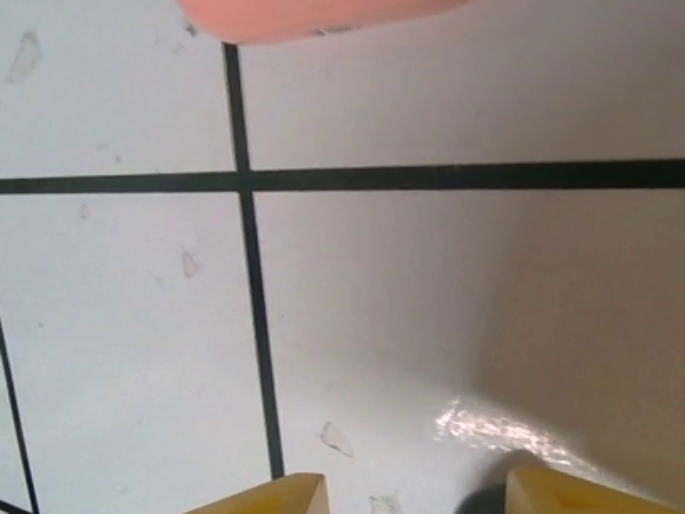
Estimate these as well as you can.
Query: Depth to the point at (375, 85), please. Measure in millimetres.
Result: 107
Query: Distance of the point at (283, 127) from the lens? Measure in millimetres.
Result: 119
Query: From the camera, how far is the point at (612, 461)? Measure in millimetres.
Result: 96
Query: From the viewpoint of this shot, is the point at (458, 232) under 40 millimeters away? True or false?
Result: false
